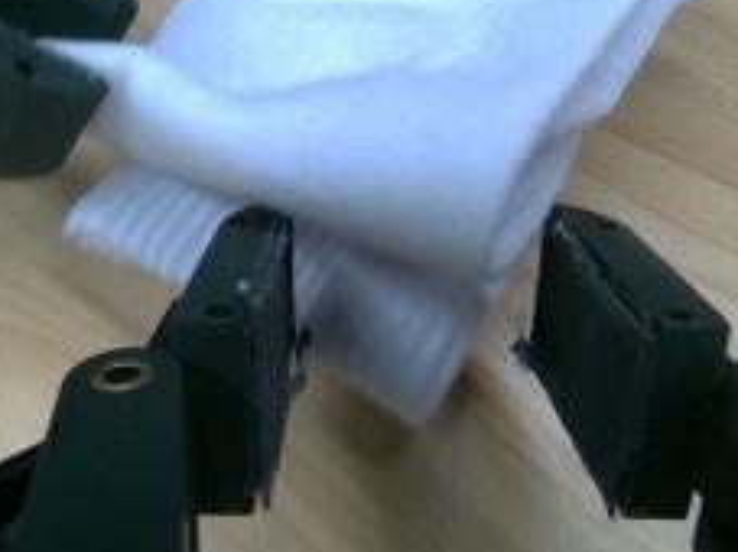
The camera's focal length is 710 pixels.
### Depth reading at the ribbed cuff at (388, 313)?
~9.9cm

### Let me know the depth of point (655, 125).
~14.7cm

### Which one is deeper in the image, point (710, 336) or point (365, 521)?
point (365, 521)

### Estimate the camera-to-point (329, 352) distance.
~10.2cm

